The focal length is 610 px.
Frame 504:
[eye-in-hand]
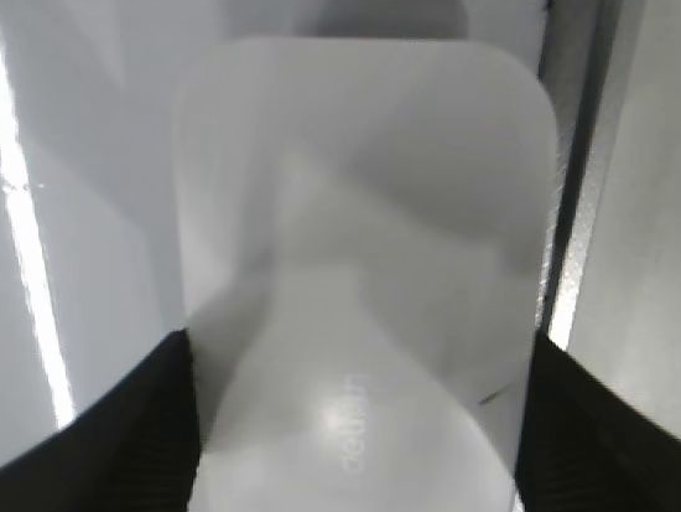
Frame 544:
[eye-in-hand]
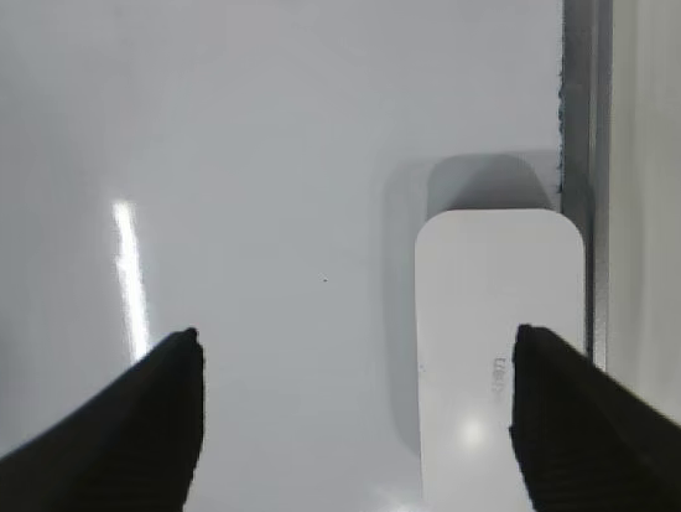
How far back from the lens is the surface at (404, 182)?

0.256 metres

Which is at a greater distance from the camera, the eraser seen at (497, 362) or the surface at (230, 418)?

the surface at (230, 418)

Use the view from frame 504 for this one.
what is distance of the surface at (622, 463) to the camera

0.074 metres

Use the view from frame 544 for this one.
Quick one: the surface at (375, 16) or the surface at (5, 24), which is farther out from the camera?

the surface at (5, 24)

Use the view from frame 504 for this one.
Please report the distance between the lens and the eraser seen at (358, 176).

0.100 metres

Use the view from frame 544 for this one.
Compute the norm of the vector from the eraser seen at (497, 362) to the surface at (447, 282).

0.037 metres

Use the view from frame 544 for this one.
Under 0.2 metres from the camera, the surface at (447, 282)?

no

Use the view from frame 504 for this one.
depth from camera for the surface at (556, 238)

0.147 metres

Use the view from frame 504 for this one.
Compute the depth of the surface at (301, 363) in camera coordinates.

0.113 metres

